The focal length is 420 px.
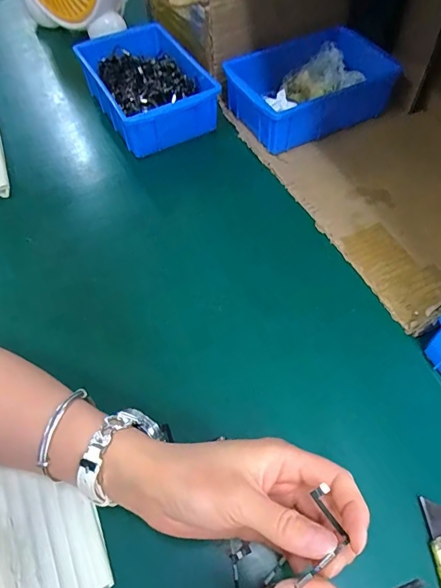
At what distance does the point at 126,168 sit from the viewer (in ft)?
1.830

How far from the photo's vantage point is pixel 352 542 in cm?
21.5

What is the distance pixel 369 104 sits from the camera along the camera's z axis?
0.532m

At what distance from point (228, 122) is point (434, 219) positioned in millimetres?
305

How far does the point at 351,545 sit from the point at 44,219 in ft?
1.509

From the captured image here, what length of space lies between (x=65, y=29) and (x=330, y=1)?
0.489m

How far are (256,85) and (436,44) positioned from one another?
0.733 feet

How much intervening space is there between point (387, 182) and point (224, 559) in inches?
17.29

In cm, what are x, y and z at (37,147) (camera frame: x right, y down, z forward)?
(-25.3, -20.3, 57.5)

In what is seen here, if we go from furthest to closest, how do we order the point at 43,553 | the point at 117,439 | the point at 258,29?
the point at 258,29, the point at 43,553, the point at 117,439

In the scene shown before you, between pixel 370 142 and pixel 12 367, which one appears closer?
pixel 12 367

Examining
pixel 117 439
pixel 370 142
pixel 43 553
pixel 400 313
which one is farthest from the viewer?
pixel 370 142

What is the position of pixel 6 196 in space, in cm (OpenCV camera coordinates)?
(-26.8, -12.2, 52.0)

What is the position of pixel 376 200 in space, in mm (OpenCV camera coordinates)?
(184, -110, 490)

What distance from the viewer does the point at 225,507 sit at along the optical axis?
230mm

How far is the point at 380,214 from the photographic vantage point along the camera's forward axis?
47.9 centimetres

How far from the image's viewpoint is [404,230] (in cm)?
46.6

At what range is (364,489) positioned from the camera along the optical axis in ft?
1.219

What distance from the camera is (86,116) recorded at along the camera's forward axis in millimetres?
595

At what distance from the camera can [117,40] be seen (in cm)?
60.2

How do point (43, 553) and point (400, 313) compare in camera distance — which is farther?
point (400, 313)

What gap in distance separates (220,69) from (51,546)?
56.0 cm

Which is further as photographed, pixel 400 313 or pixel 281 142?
pixel 281 142
